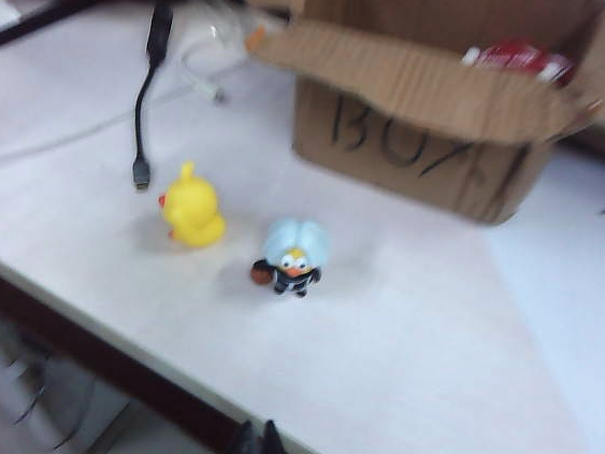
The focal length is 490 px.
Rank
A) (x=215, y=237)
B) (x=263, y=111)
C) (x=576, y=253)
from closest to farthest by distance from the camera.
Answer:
(x=215, y=237)
(x=576, y=253)
(x=263, y=111)

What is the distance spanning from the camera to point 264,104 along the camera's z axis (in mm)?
483

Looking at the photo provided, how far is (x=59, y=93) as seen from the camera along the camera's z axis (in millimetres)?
463

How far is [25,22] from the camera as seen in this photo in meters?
0.523

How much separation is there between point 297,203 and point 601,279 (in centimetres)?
24.3

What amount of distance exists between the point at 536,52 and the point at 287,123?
0.715ft

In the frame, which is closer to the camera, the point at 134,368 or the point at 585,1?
the point at 134,368

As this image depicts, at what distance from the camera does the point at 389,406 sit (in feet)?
0.952

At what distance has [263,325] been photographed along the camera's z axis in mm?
319

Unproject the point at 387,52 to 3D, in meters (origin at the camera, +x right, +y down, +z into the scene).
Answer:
(0.052, -0.107, 0.303)

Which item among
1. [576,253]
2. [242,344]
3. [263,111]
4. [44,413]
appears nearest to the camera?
[242,344]

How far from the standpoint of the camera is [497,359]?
0.319 metres

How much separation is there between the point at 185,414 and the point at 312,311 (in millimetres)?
102

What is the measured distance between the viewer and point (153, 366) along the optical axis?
1.011ft

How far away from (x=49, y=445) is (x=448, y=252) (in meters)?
0.928

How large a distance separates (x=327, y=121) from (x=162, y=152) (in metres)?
0.144

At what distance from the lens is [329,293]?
342 millimetres

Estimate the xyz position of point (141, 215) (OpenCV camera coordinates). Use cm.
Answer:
(-12.2, -0.8, 37.2)

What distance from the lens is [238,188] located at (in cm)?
40.1

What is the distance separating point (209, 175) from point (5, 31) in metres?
0.293

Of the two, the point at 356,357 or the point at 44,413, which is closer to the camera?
the point at 356,357

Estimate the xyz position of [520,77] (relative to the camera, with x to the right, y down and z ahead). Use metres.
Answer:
(0.131, -0.089, 0.295)
